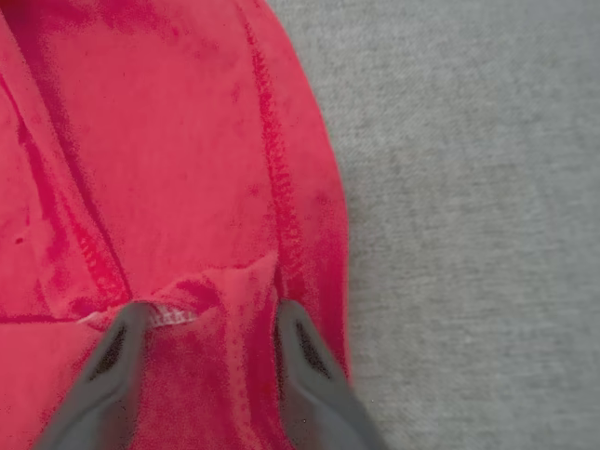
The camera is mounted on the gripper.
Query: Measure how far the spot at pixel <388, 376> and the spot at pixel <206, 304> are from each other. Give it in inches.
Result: 1.6 in.
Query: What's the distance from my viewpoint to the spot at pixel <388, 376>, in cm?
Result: 10.1 cm.
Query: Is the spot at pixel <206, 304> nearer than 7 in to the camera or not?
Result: Yes.
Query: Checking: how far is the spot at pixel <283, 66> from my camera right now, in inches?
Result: 5.4 in.
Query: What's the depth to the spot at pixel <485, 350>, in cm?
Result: 10.5 cm.
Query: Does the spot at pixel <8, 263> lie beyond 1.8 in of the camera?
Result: Yes.
